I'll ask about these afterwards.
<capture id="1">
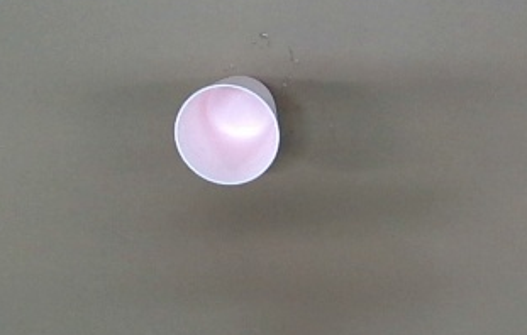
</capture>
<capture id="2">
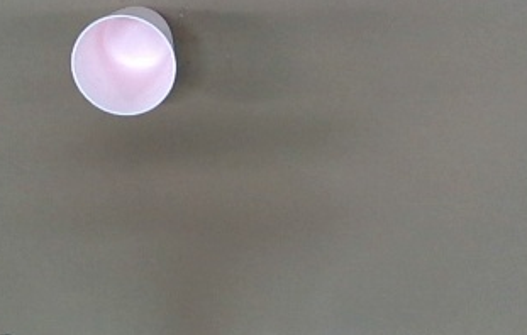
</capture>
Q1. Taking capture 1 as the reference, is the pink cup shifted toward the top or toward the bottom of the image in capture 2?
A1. Toward the top.

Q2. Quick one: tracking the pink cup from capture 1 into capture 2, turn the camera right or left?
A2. Left.

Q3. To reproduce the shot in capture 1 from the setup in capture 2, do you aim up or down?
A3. Up.

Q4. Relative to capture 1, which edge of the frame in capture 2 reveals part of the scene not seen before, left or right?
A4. Right.

